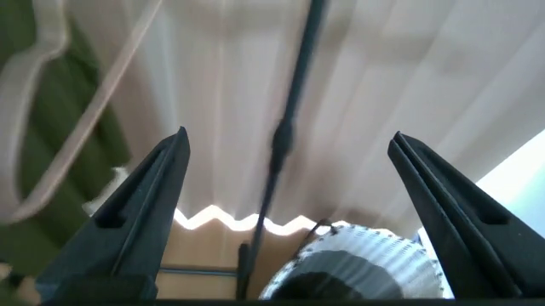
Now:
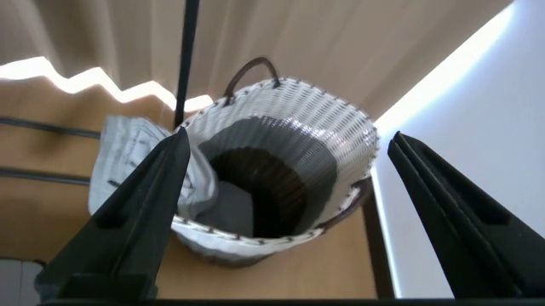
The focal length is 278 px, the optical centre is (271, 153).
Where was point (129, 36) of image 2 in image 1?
[200, 187]
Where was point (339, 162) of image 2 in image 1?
[404, 288]
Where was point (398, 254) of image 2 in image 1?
out of view
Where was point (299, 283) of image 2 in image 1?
out of view
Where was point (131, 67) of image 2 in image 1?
[200, 205]
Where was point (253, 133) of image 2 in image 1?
[313, 261]
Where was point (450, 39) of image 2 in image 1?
[486, 159]
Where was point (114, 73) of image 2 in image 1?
[186, 212]
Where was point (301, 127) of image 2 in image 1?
[358, 255]
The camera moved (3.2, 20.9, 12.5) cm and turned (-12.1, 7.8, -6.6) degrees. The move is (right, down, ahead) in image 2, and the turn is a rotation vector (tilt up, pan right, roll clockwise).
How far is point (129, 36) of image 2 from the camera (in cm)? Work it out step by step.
In image 1: (200, 187)
Lens distortion: small
Without the rotation = (200, 187) rotated by (12.1, -7.8, 6.6) degrees = (158, 117)
Disparity in y = 117 - 36 = 81 px
Pixels from centre = 117 - 153 = -36 px
Depth = (focal length × move down - pixels from centre × move ahead) / disparity = (278 × 20.9 - (-36) × 12.5) / 81 = (5810.2 - (-450)) / 81 = 6260.2 / 81 = 77.3 cm
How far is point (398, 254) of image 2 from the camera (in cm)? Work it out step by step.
In image 1: out of view, so can't triangulate
Depth by eye ≈ 88.1 cm
